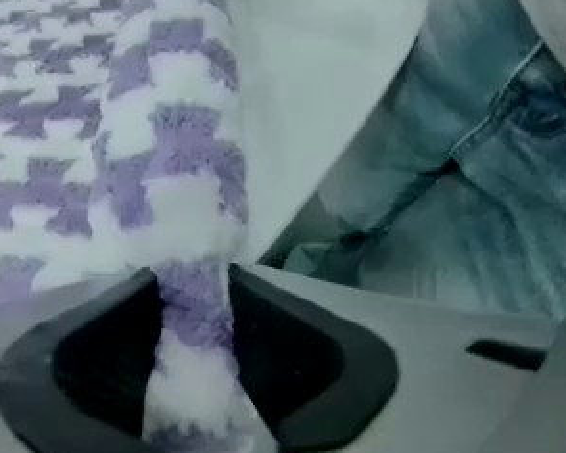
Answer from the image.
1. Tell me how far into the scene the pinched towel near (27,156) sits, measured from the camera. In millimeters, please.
approximately 112 mm
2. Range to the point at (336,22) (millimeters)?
approximately 209 mm
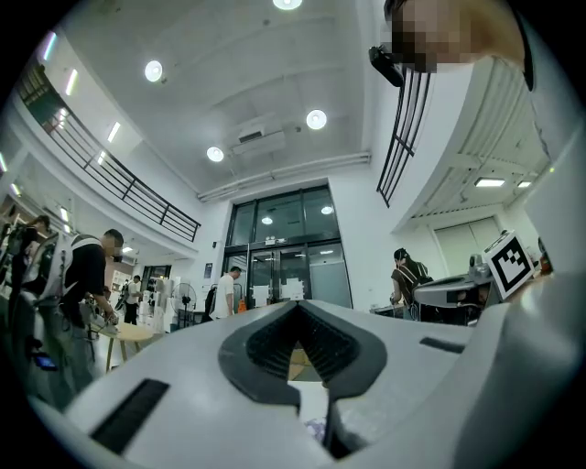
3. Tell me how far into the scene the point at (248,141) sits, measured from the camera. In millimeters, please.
approximately 3281 mm
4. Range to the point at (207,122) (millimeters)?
approximately 2610 mm
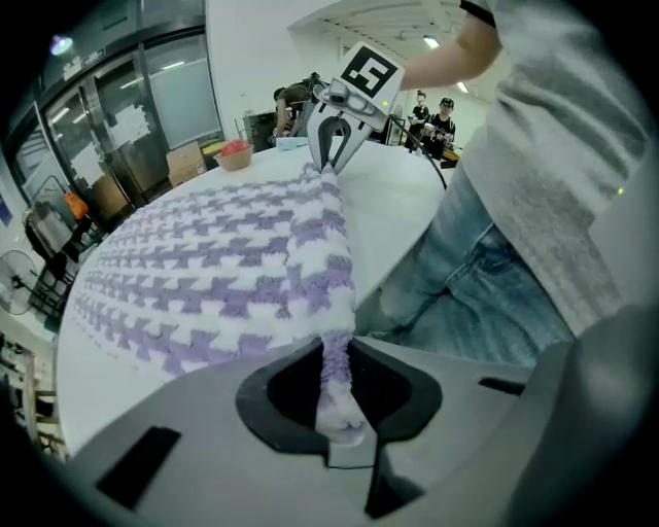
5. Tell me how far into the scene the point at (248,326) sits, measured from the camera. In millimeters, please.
approximately 125 mm
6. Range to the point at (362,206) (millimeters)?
approximately 237 mm
